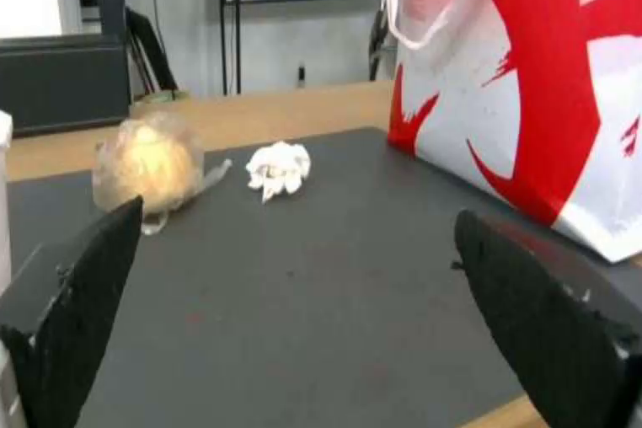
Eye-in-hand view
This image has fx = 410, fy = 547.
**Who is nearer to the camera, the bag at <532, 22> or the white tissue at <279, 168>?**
bag

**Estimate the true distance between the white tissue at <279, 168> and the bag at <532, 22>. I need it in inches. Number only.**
8.8

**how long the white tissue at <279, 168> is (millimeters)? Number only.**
62

